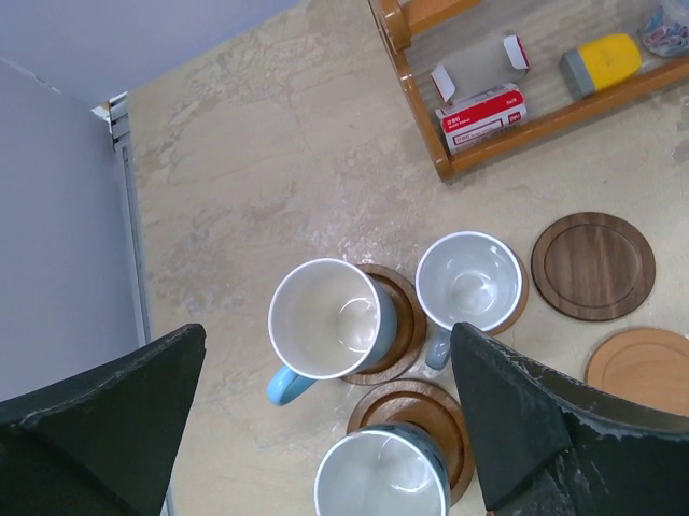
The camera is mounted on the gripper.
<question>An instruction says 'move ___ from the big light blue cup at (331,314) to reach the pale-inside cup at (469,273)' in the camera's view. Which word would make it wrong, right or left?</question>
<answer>left</answer>
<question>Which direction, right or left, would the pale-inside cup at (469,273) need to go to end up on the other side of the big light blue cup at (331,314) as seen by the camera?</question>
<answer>left</answer>
